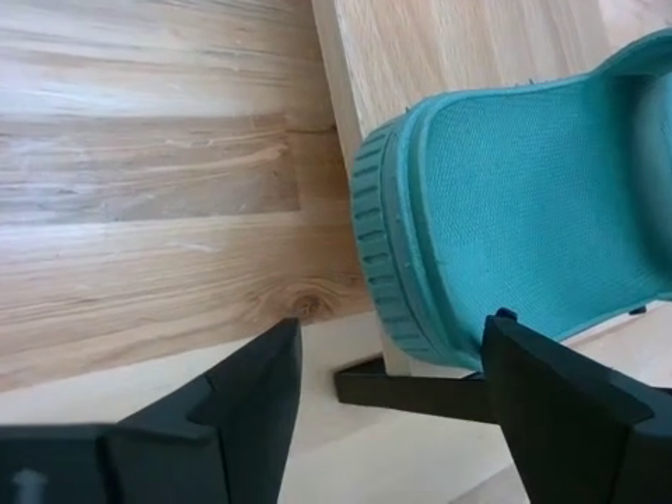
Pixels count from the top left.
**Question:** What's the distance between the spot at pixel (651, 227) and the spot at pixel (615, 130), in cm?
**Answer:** My estimate is 3.5 centimetres.

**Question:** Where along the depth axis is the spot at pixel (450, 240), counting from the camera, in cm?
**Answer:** 11.6 centimetres.

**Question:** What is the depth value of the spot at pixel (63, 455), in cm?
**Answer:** Roughly 3.6 centimetres from the viewpoint.

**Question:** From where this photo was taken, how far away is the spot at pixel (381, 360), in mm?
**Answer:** Depth: 171 millimetres.

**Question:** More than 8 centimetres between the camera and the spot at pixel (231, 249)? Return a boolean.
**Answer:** True

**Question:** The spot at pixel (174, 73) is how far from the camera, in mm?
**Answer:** Depth: 151 millimetres.

